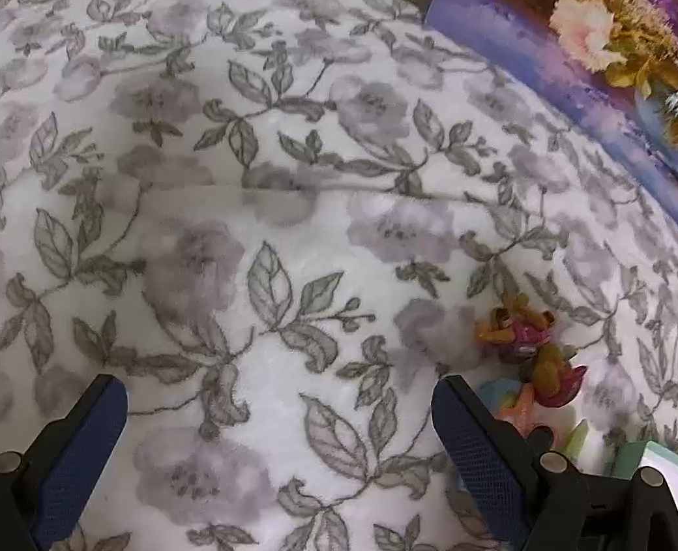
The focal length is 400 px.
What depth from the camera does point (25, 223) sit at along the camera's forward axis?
20.5 cm

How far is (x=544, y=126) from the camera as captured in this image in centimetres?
33.9

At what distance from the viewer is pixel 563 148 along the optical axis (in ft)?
1.094

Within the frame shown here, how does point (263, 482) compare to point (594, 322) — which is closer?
point (263, 482)

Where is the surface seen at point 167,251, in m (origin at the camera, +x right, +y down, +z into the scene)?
(-0.101, -0.014, 0.222)

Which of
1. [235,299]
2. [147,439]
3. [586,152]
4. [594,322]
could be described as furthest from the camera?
[586,152]

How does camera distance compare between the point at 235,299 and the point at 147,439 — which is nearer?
the point at 147,439

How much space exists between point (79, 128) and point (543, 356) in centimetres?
35.7

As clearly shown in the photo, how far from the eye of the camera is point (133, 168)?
236 millimetres

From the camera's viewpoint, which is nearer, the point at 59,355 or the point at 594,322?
the point at 59,355

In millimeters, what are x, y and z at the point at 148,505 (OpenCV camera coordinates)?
(-97, 126, 172)

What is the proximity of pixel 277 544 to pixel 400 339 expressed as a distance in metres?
0.138

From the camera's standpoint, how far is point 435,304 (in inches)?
9.78

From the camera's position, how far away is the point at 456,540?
200 mm

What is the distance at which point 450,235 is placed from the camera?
0.269 meters

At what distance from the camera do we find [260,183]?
252 mm

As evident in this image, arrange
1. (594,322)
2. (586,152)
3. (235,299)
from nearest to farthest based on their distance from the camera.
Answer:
(235,299), (594,322), (586,152)

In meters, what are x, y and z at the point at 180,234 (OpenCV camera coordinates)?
(-0.095, -0.025, 0.227)

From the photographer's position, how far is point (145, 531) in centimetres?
16.6

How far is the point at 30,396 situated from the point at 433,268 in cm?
26.2

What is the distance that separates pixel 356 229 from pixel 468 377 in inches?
4.62

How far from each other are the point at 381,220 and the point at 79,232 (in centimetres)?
19.5
